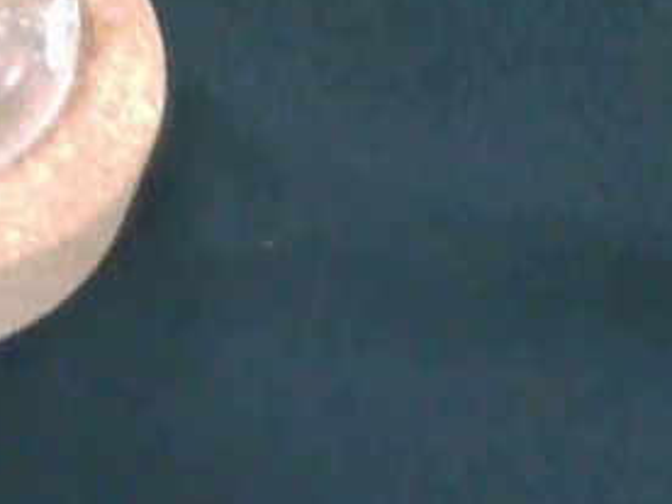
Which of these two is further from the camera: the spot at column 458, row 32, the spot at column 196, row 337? the spot at column 458, row 32
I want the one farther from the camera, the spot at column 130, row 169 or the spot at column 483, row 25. the spot at column 483, row 25
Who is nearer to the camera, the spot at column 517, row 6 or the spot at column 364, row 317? the spot at column 364, row 317
